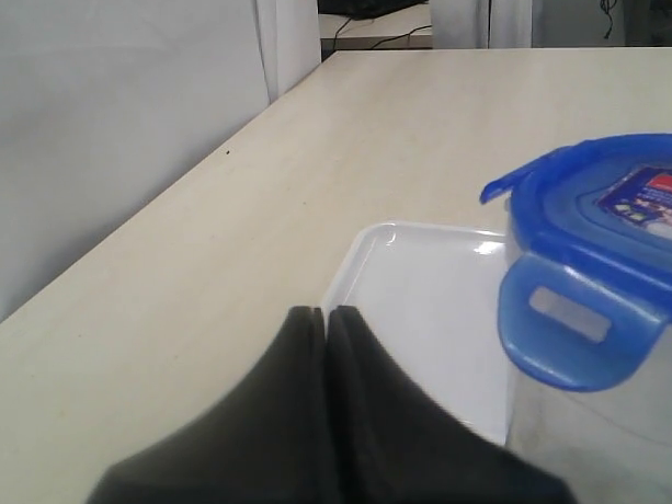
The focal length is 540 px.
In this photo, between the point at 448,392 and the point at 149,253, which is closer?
the point at 448,392

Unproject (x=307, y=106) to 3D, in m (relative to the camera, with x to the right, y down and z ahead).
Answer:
(-0.039, -0.201, 0.738)

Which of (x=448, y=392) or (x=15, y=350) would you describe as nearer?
(x=448, y=392)

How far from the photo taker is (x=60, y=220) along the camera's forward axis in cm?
47.7

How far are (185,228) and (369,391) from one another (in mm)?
451

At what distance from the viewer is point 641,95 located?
2.077 feet

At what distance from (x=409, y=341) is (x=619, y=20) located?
2.12 metres

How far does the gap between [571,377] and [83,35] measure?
49.4 centimetres

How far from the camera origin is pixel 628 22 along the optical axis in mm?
1995

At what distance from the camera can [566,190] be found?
0.15 m

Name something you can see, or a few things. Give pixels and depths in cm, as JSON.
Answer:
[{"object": "tray", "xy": [426, 306], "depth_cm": 37.7}, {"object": "lid", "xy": [604, 229], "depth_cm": 13.0}]

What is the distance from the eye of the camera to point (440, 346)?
0.35m

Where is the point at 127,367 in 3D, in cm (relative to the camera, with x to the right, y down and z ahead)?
(-13.9, 7.7, 36.5)

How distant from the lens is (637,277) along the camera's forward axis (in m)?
0.12

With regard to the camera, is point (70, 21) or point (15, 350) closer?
point (15, 350)

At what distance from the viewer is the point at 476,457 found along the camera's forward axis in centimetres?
6.4

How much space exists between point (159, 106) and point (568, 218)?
521 mm

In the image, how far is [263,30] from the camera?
74.4 centimetres
